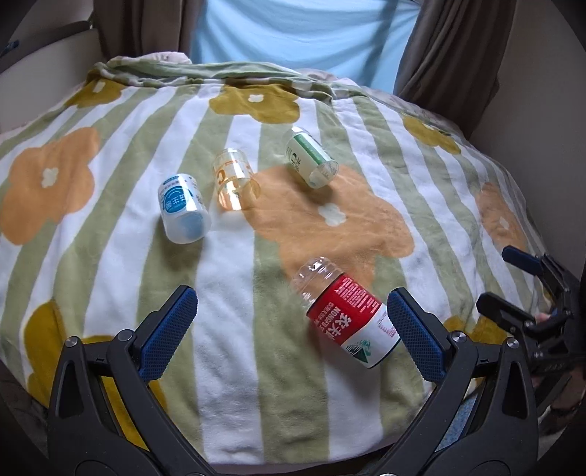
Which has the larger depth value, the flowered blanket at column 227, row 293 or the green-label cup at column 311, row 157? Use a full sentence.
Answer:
In terms of distance to the camera, between the flowered blanket at column 227, row 293 and the green-label cup at column 311, row 157 the larger belongs to the green-label cup.
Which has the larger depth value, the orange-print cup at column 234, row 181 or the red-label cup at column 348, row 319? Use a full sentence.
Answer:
In terms of distance to the camera, between the orange-print cup at column 234, row 181 and the red-label cup at column 348, row 319 the larger belongs to the orange-print cup.
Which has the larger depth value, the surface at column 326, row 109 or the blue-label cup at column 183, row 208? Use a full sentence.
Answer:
In terms of distance to the camera, between the surface at column 326, row 109 and the blue-label cup at column 183, row 208 the larger belongs to the surface at column 326, row 109.
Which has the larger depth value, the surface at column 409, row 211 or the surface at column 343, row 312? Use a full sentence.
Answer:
In terms of distance to the camera, between the surface at column 409, row 211 and the surface at column 343, row 312 the larger belongs to the surface at column 409, row 211.
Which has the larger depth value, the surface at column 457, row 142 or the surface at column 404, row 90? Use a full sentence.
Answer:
In terms of distance to the camera, between the surface at column 457, row 142 and the surface at column 404, row 90 the larger belongs to the surface at column 404, row 90.
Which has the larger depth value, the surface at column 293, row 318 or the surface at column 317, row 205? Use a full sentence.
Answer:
In terms of distance to the camera, between the surface at column 293, row 318 and the surface at column 317, row 205 the larger belongs to the surface at column 317, row 205.
